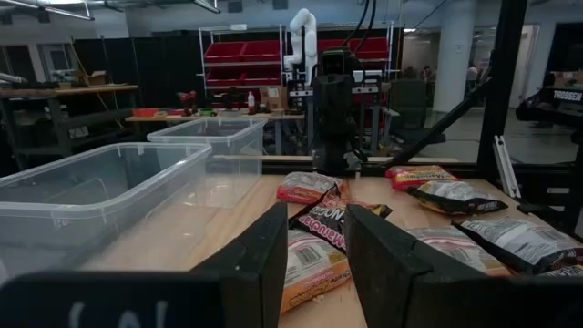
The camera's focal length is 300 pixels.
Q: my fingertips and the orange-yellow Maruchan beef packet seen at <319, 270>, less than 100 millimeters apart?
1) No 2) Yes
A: 1
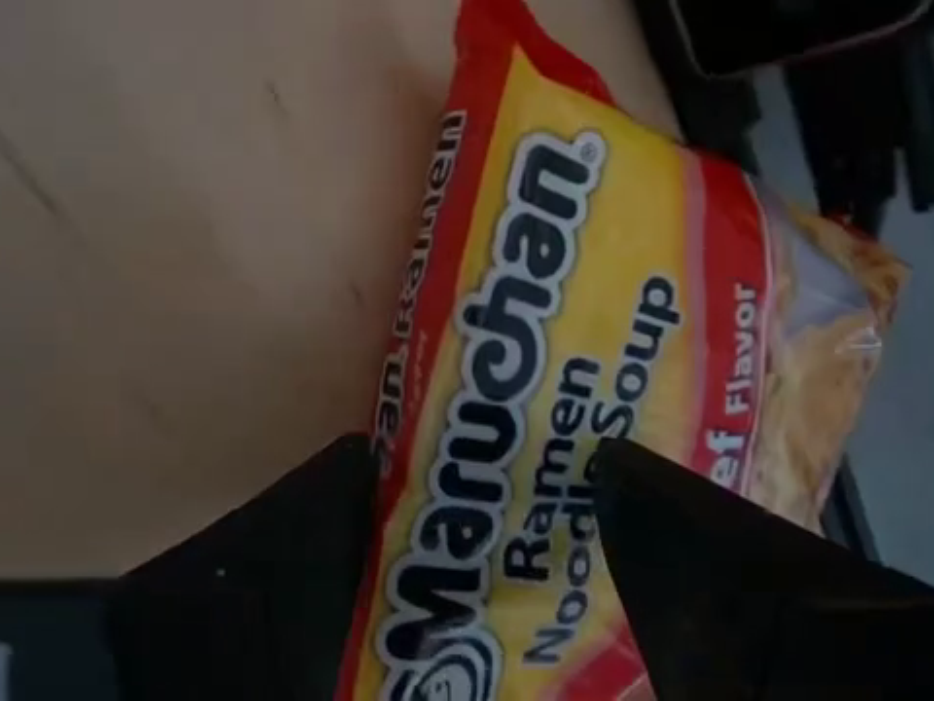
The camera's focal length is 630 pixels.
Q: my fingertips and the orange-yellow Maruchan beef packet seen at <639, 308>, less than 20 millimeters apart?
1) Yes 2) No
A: 2
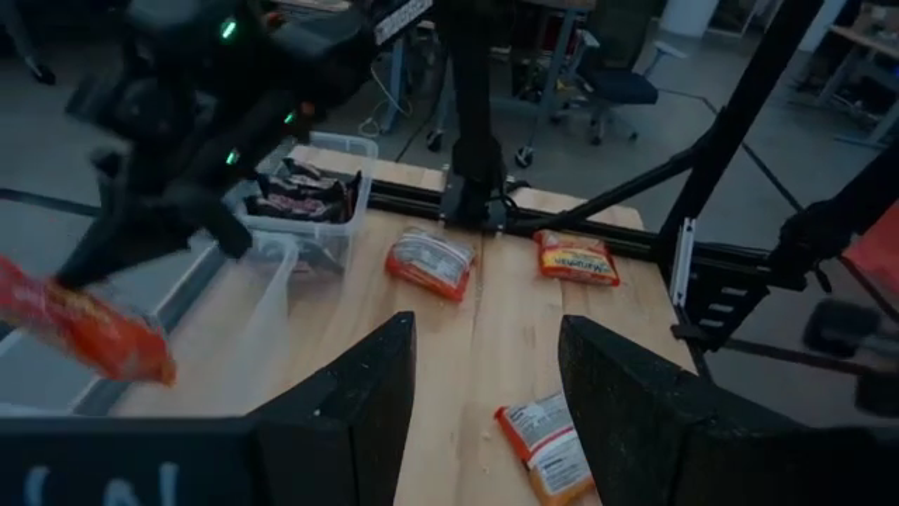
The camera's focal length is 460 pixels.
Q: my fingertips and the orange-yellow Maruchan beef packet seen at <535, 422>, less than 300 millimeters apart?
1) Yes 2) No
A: 2
